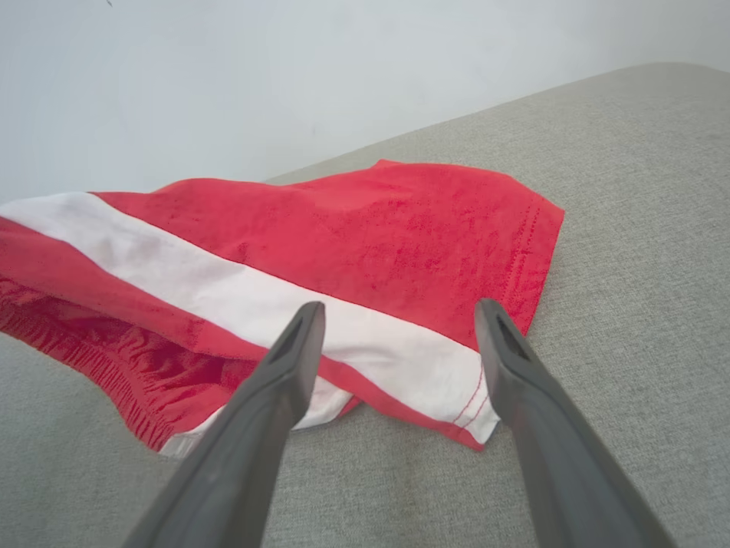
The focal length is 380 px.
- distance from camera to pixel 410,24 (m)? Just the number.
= 0.550
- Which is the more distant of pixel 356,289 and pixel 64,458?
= pixel 64,458
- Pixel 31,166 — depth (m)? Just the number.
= 0.715
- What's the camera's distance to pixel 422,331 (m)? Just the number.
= 0.183
